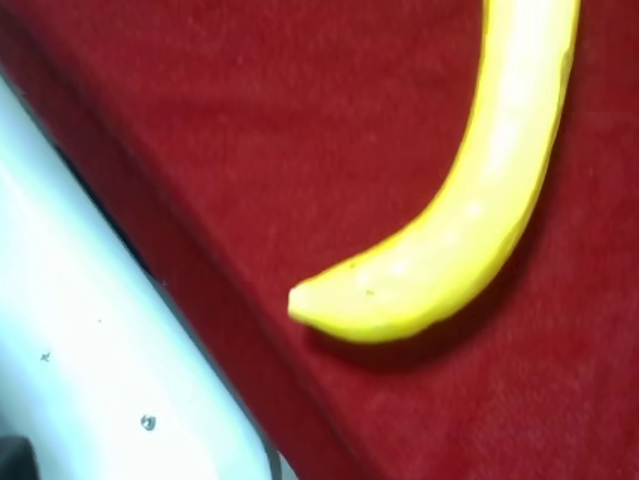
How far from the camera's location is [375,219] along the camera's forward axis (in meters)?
0.339

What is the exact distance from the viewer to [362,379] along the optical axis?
33.6cm

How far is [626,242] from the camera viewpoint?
32.8 cm

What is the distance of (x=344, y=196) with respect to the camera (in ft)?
1.116

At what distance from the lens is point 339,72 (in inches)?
13.50

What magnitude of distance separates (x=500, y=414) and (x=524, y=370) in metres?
0.019

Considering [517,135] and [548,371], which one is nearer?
[517,135]

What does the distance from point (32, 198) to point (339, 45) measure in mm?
245

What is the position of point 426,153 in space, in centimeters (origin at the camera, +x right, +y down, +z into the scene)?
(4.0, -3.3, 33.8)

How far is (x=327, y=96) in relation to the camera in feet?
1.125

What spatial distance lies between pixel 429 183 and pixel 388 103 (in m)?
0.034

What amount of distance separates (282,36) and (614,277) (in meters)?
0.153

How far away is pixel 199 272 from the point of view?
36.9 centimetres

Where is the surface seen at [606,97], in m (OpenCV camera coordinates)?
(0.106, -0.052, 0.332)

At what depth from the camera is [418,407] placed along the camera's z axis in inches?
13.13

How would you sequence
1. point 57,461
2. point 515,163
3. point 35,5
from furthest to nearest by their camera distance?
point 57,461 → point 35,5 → point 515,163

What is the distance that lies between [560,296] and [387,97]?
98mm

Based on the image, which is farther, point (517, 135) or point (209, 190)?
point (209, 190)

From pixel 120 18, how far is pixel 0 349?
24.0 cm

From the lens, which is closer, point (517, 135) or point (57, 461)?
point (517, 135)

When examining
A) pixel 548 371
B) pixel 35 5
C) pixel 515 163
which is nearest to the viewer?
pixel 515 163

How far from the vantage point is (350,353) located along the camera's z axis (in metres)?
0.337

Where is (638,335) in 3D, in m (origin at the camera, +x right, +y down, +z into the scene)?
(0.117, 0.035, 0.326)
